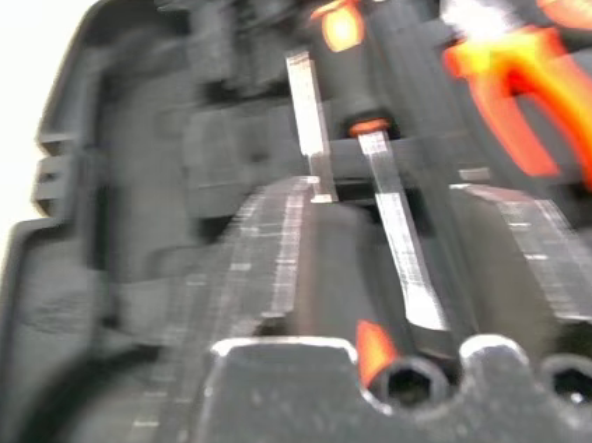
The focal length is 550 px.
(1) How far into the scene is the surface at (172, 45), counting from the camera (centimetres)? Answer in JSON.
Solution: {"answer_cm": 26.1}
(2) Tell me the distance between the camera and the surface at (434, 139). (in centimetres) Answer in JSON.
Solution: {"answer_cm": 19.8}
(3) Please tell me whether the surface at (125, 21) or the surface at (72, 285) is farther from the camera. Answer in JSON.
Solution: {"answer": "surface at (125, 21)"}
(4) How far off is the surface at (434, 139) from the surface at (72, 285) (centimetres)? Answer in JSON.
Solution: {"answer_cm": 12.9}
(5) Please tell me the depth of the surface at (135, 187) as seen from the camera. (in centimetres) Answer in JSON.
Solution: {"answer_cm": 21.4}
(6) Camera-to-surface at (420, 57) range (centimetres)? Answer in JSON.
Solution: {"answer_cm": 22.3}
(7) From the camera, how far is the surface at (199, 49) (centimetres)? Answer in JSON.
Solution: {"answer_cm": 24.6}
(8) Determine the distance from the surface at (199, 49) to the surface at (172, 45). (in centimetres) Answer in JSON.
Solution: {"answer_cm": 2.2}
